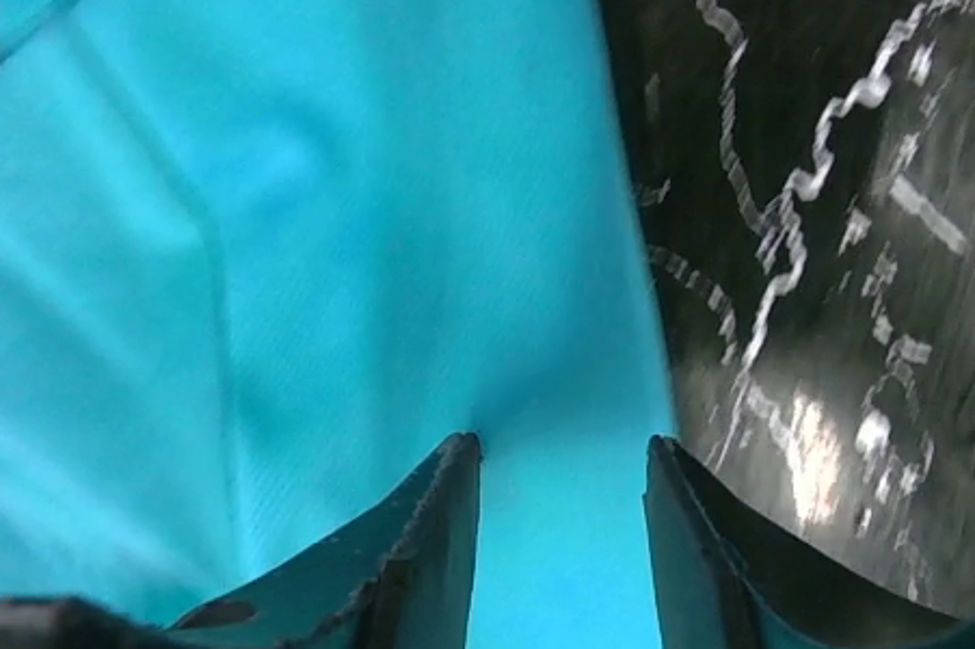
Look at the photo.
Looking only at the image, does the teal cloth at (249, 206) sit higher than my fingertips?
Yes.
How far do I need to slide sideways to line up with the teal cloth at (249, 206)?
Left 5.9 centimetres.
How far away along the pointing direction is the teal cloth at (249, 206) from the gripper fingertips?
4.3 centimetres.
